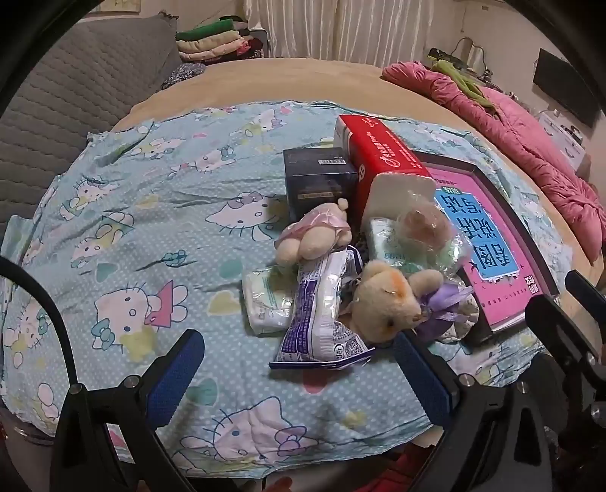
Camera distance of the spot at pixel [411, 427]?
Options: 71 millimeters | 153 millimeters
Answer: 153 millimeters
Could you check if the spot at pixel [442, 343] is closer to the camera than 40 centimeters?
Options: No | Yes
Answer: Yes
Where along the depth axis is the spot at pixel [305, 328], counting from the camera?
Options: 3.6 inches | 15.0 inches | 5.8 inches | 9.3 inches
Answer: 5.8 inches
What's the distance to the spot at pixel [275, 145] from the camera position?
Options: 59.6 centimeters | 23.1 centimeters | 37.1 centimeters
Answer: 37.1 centimeters
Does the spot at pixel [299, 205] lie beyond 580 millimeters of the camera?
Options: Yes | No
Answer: No
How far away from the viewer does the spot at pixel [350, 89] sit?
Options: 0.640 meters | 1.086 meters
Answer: 0.640 meters
